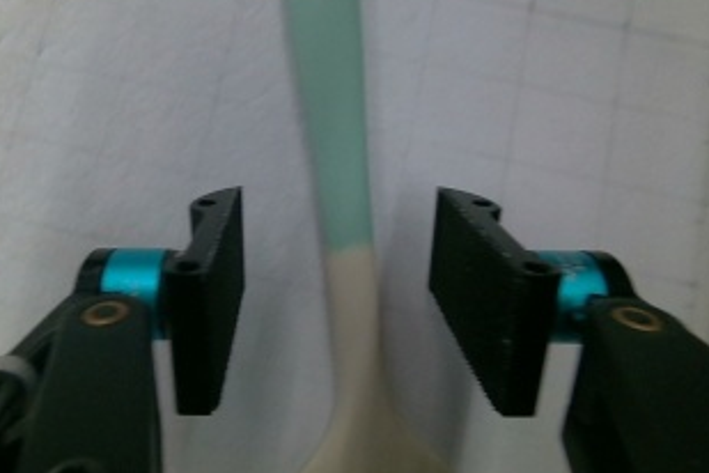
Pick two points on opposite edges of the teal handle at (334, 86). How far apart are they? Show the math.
Physical size: about 1.6 cm
Endpoints: (300, 90), (364, 84)
Apparent size = sqrt((364 - 300)^2 + (90 - 84)^2) = 64 px
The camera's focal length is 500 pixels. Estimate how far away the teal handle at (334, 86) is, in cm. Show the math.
Depth = focal length * physical size / apparent size = 500 * 1.6 / 64 = 12.5 cm
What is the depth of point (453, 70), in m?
0.123
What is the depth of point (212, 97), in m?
0.123
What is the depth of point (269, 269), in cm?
11.7
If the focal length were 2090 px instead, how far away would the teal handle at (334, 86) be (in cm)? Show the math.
Depth = focal length * physical size / apparent size = 2090 * 1.6 / 64 = 52.2 cm
